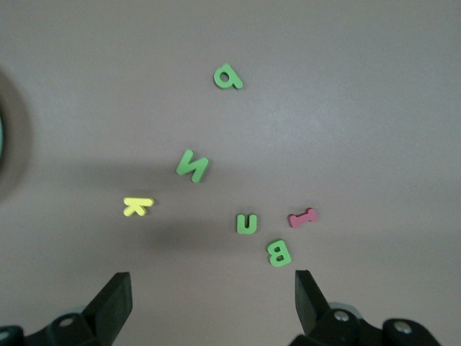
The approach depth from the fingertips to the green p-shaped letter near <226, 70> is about 17.2 cm.
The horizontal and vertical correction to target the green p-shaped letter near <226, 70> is 0.6 cm right and 15.9 cm up.
